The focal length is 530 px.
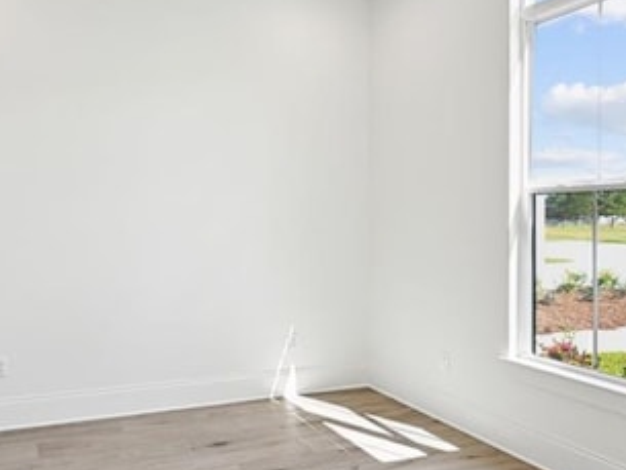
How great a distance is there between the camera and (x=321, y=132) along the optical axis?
13.7 ft

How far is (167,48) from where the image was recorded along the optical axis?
3.48 metres

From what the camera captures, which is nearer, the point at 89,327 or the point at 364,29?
the point at 89,327

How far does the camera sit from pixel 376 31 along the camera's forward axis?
4332 millimetres

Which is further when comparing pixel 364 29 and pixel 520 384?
pixel 364 29

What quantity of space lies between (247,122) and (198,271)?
1141 millimetres

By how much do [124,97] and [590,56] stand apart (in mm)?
2621

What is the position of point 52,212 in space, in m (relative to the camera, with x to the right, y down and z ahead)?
(-1.66, -0.14, 3.09)

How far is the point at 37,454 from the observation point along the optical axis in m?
2.74

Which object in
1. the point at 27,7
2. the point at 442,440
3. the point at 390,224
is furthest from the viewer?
the point at 390,224

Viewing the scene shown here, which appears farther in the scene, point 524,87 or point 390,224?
point 390,224

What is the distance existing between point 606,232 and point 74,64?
3.12 metres

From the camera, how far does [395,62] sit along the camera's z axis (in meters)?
4.18

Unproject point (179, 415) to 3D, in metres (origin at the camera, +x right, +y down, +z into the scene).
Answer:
(-0.91, 1.20, 3.50)

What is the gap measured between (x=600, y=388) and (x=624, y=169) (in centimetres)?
106

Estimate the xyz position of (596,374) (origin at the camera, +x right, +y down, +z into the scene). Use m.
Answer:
(1.34, 0.69, 3.16)

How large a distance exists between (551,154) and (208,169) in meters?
2.03

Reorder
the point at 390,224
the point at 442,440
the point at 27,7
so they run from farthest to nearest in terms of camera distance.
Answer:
the point at 390,224 → the point at 442,440 → the point at 27,7

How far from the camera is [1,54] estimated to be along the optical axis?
9.45ft

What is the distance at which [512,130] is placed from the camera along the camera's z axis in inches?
134

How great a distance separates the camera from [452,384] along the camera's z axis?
3.78 metres

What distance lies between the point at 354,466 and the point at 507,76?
2.35 m

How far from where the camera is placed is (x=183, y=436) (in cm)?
319
